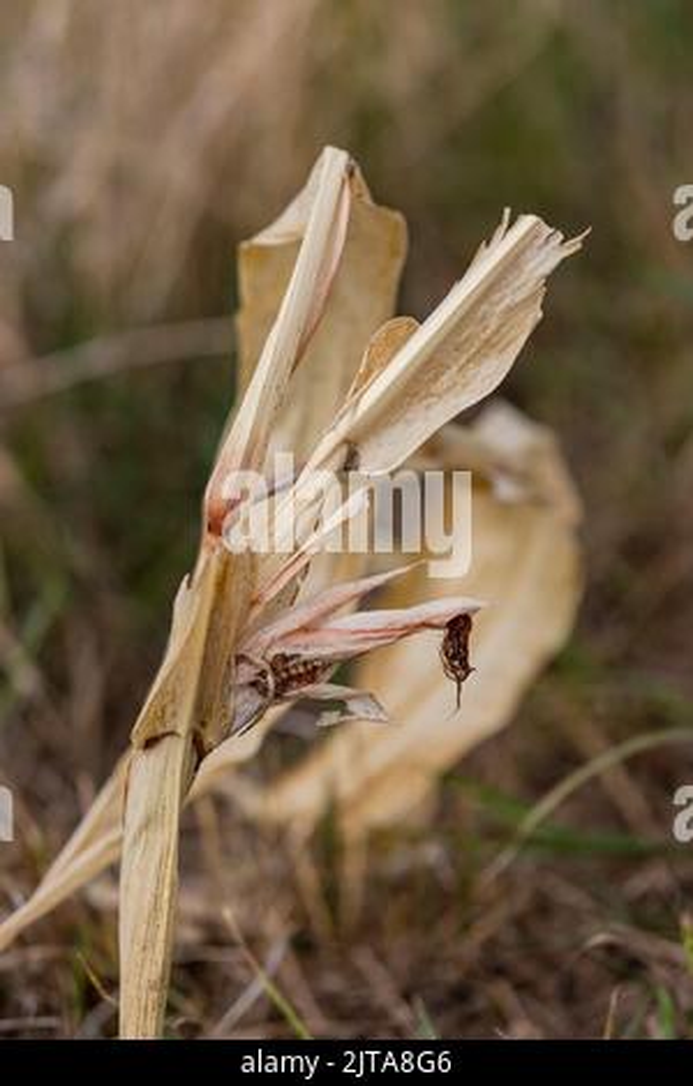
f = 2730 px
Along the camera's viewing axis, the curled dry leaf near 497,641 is 1079mm out.
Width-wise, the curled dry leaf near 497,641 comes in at 66mm.
